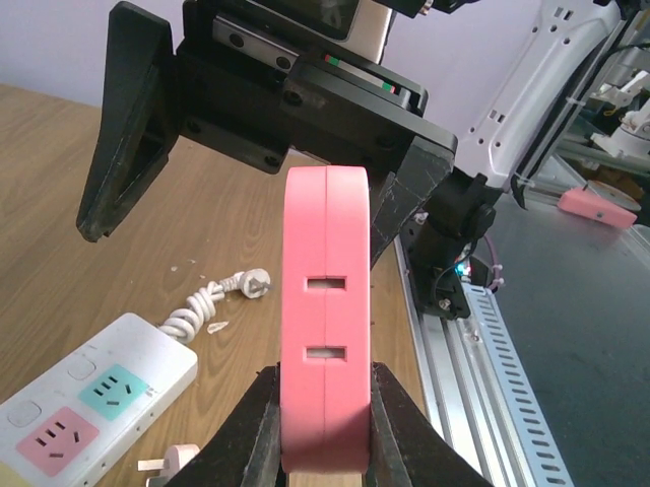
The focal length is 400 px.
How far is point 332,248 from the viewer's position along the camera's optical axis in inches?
2.91

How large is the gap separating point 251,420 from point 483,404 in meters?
0.393

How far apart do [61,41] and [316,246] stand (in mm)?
799

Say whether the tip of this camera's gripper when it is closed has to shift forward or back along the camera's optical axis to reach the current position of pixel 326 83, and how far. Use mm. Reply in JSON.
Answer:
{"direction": "forward", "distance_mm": 50}

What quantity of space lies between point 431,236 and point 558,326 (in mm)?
212

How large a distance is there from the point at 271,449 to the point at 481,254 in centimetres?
60.9

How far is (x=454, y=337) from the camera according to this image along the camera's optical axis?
1.511 feet

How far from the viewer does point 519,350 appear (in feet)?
1.546

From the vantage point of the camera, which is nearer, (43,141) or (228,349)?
(228,349)

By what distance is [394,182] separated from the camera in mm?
145

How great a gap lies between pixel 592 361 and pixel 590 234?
390mm

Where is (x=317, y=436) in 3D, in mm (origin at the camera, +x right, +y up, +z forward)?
(-1, -34, 71)

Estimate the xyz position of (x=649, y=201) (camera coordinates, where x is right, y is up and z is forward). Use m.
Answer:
(1.166, 0.166, 1.409)

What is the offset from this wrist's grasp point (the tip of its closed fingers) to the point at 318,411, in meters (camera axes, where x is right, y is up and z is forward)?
(-0.002, 0.005, -0.024)

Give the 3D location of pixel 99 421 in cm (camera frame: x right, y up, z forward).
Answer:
(-15.2, -11.8, 26.7)

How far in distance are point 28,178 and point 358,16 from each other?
516mm

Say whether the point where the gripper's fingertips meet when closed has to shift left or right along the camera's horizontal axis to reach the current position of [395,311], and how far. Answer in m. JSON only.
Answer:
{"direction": "right", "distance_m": 0.084}

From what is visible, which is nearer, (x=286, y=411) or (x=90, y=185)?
(x=286, y=411)

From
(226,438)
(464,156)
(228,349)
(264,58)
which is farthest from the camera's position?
(464,156)

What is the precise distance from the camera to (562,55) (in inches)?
14.98

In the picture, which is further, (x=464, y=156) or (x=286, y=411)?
(x=464, y=156)

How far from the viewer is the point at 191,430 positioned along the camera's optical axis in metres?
0.307

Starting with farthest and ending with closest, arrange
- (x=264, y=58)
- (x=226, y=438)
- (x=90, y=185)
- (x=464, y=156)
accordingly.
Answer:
1. (x=464, y=156)
2. (x=264, y=58)
3. (x=90, y=185)
4. (x=226, y=438)

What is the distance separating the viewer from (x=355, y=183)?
0.260 ft

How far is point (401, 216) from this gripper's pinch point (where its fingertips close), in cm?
7.3

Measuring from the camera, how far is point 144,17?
0.133 m

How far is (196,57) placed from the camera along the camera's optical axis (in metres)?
0.159
